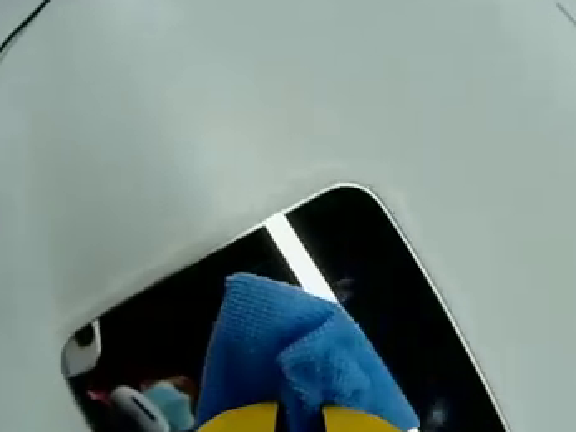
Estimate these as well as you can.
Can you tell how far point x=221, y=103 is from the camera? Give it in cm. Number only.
16.9
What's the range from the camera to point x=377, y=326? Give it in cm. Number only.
13.4
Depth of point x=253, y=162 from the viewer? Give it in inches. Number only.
6.3
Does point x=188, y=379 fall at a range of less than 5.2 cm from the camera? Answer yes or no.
No
